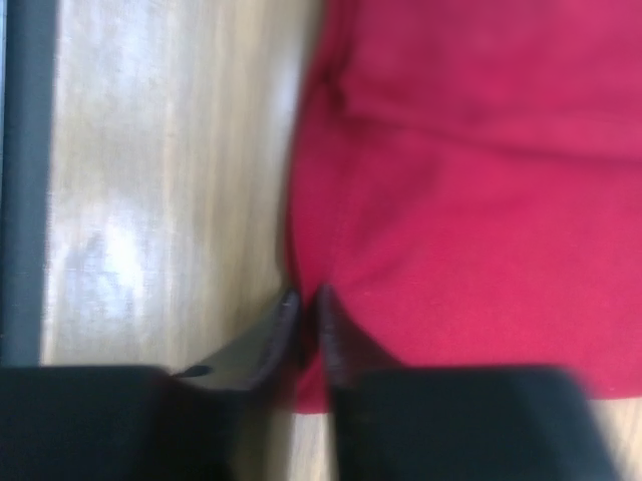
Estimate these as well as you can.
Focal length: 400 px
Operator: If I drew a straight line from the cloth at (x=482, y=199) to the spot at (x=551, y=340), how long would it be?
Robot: 0.077 m
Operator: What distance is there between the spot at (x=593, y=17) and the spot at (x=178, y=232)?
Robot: 0.171 m
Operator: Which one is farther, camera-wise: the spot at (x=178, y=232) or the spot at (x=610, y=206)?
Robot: The spot at (x=610, y=206)
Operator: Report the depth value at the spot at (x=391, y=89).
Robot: 0.138 m
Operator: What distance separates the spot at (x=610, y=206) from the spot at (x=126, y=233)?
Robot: 0.194 m
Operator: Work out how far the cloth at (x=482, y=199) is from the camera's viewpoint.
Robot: 0.154 m
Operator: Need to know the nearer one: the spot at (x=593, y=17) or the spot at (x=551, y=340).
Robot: The spot at (x=593, y=17)
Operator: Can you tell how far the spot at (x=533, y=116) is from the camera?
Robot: 0.149 m
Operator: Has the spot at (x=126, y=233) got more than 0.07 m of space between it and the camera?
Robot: Yes
